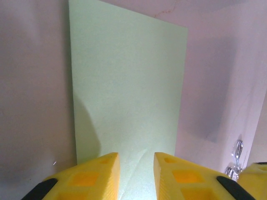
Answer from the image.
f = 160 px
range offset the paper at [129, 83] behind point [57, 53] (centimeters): 3.1
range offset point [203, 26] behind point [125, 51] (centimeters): 5.4
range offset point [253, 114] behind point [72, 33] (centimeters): 35.6
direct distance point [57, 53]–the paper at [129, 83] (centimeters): 4.3
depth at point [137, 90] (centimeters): 10.3
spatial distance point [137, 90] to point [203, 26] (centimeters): 9.4
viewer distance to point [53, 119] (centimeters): 7.1
